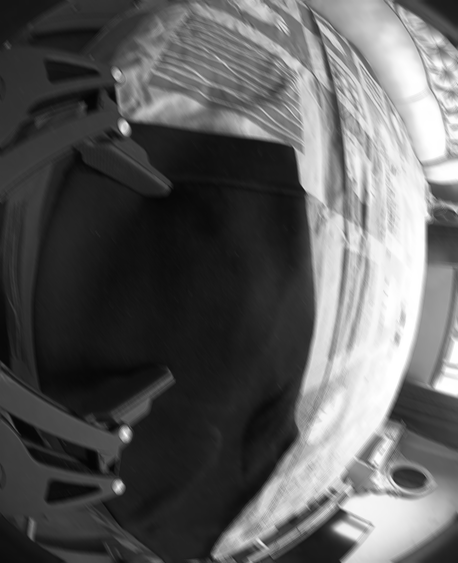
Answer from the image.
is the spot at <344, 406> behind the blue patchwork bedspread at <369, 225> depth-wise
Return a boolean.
True
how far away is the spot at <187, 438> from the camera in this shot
0.131 metres
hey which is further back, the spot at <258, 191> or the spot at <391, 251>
The spot at <391, 251>
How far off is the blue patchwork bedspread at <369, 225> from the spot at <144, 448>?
0.403 metres
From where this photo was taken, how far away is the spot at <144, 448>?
0.116 metres
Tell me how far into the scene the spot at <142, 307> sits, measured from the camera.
0.103 metres
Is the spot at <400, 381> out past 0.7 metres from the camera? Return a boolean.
True
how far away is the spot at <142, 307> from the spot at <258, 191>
0.096 metres
